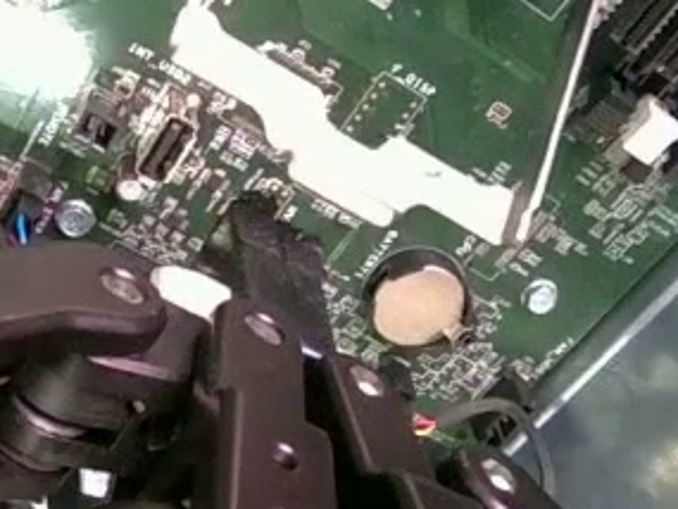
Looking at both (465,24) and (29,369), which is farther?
(465,24)

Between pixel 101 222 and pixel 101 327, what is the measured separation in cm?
9.2

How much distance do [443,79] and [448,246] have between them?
3.6 cm

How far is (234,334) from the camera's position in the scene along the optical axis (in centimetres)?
11.6

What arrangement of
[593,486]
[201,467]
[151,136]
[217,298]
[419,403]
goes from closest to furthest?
[201,467] < [217,298] < [151,136] < [593,486] < [419,403]

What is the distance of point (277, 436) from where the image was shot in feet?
0.32

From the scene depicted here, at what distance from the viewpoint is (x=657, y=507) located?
185 millimetres

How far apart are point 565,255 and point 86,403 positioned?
13.0cm

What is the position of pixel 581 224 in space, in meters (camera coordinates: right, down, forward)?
(0.049, -0.006, 0.207)

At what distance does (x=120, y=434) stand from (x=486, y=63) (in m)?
0.11

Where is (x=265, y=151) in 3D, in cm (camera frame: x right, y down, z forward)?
(-1.5, -2.0, 18.9)

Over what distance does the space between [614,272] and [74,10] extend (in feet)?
0.41

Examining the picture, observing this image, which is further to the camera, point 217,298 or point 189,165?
point 189,165

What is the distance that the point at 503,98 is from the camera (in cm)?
19.1

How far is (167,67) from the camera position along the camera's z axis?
17.8 centimetres

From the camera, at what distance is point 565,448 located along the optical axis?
21.2cm

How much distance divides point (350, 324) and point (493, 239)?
0.220ft

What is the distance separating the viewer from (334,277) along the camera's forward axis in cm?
20.4

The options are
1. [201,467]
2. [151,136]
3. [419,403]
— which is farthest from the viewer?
[419,403]

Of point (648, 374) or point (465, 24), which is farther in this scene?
point (648, 374)

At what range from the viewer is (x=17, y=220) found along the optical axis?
183 millimetres

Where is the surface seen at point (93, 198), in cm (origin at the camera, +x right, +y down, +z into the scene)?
(-5.0, -1.1, 18.8)

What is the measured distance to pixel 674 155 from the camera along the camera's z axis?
0.603 ft
